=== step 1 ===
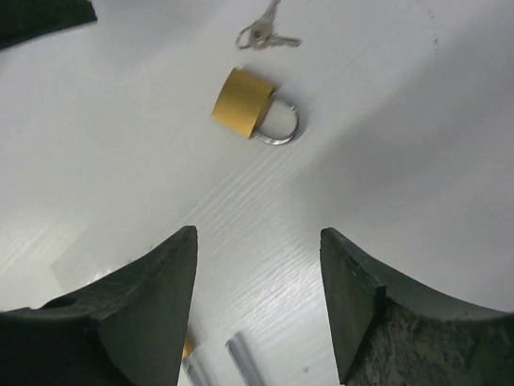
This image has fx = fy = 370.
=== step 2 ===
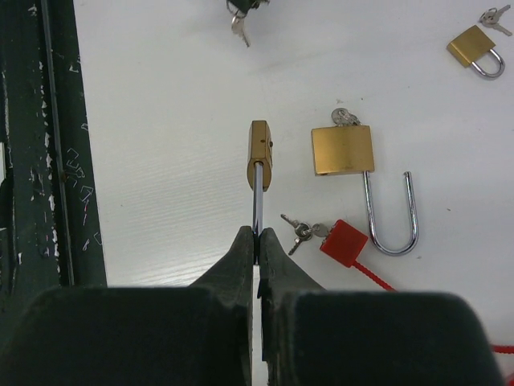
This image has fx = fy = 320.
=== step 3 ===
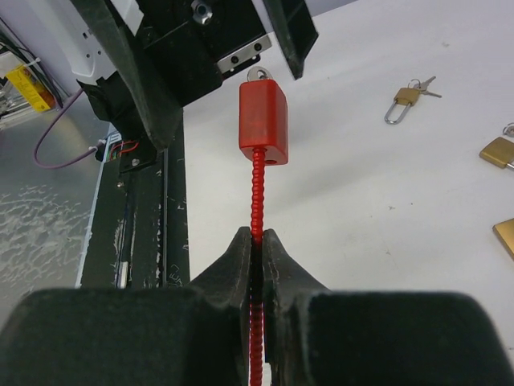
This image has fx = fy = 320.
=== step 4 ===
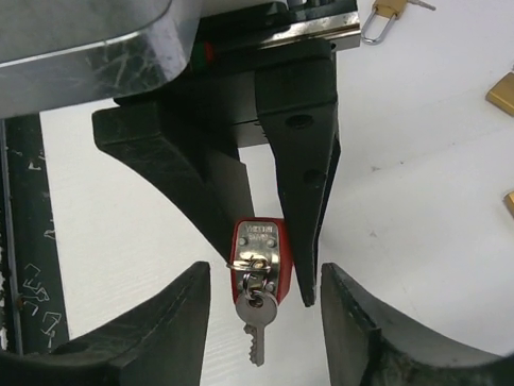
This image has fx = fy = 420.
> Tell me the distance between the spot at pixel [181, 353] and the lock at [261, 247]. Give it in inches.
approx. 2.3 inches
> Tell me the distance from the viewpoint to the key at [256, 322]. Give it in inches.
approx. 5.7 inches
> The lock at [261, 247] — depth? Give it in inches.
approx. 5.9 inches
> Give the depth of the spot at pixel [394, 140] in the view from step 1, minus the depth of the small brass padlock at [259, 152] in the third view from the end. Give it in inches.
2.3 inches
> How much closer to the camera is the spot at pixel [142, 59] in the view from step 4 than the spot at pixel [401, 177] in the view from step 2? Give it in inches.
9.5 inches
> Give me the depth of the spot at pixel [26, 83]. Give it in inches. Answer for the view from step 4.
approx. 2.7 inches
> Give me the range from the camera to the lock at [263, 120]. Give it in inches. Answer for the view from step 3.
approx. 5.3 inches
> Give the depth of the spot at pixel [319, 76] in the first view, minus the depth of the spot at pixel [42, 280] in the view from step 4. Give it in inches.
-4.3 inches
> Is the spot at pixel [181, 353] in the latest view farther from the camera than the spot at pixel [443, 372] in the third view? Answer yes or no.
yes
